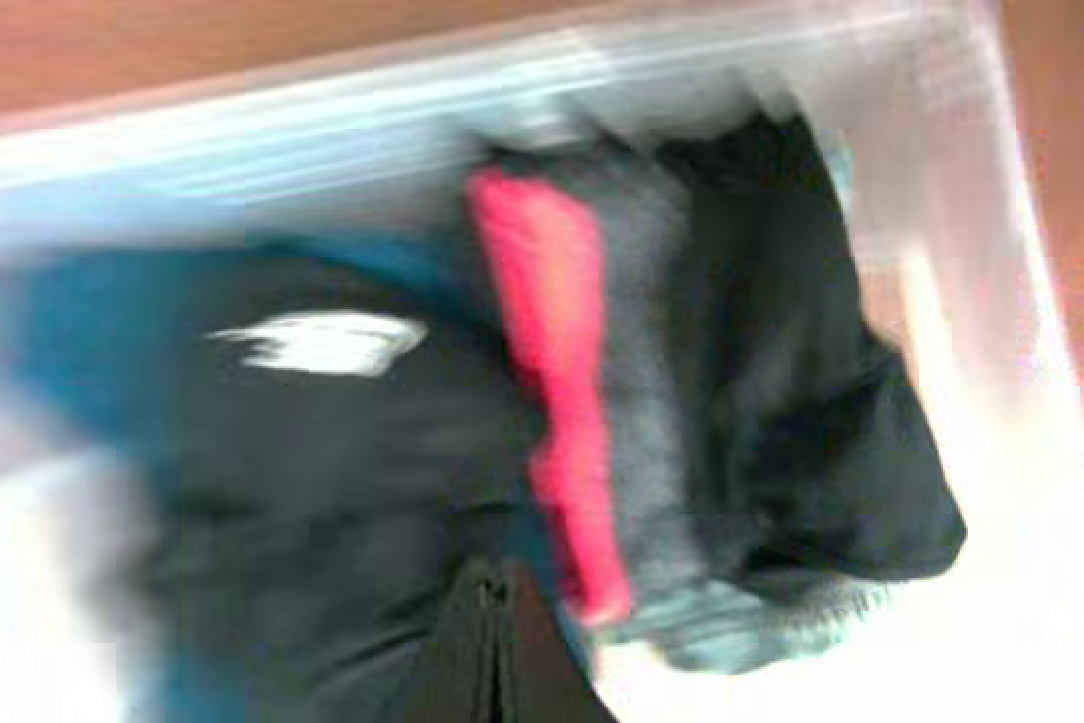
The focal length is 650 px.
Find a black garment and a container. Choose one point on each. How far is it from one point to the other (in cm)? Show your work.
Black garment: at (344, 474), depth: about 21.7 cm
Container: at (312, 147), depth: about 22.6 cm
Gap across the image: about 11.3 cm
Depth gap = 22.6 - 21.7 = 0.9 cm
Distance = sqrt(gap across the image^2 + depth gap^2) = sqrt(11.3^2 + 0.9^2) = 11.3 cm
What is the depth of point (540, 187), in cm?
20.8
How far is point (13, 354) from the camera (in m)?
0.229
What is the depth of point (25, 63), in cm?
28.8
